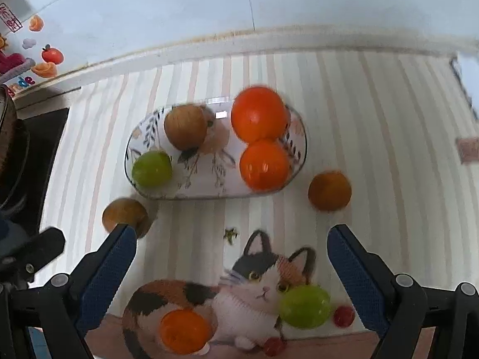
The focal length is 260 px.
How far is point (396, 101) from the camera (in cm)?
36.6
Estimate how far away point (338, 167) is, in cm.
34.2
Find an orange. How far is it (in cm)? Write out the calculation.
Pixel: (258, 114)
Opposite edges: (231, 118), (286, 108)
Size in the image = √((286 − 231)² + (118 − 108)²) = 56 px
Physical size ≈ 7.2 cm
Distance from the camera = focal length × physical size / size in the image = 260 × 7.2 / 56 = 33.4 cm
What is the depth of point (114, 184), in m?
0.397
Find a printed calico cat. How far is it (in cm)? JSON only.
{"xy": [240, 309], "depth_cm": 28.7}
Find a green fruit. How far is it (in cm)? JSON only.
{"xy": [305, 307], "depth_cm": 23.6}
